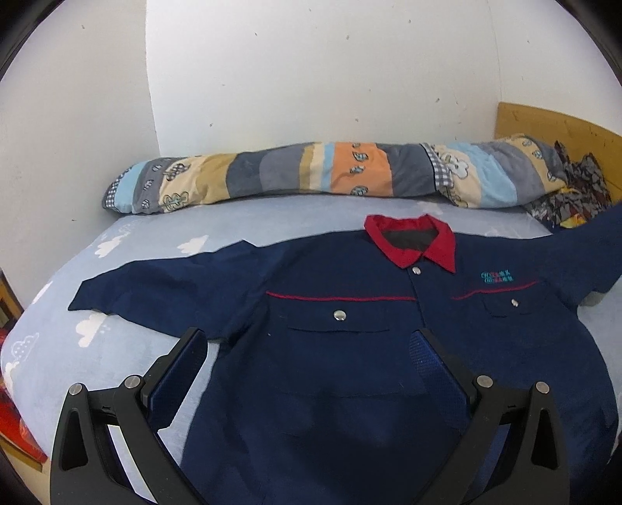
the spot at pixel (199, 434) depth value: 161 millimeters.
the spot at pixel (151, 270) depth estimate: 391 millimeters.
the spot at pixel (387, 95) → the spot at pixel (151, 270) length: 1174 millimeters.
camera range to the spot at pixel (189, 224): 606 millimeters.
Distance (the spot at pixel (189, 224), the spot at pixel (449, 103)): 1291 millimeters.
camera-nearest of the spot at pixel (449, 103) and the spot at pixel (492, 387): The spot at pixel (492, 387).
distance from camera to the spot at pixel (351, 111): 966 millimeters.
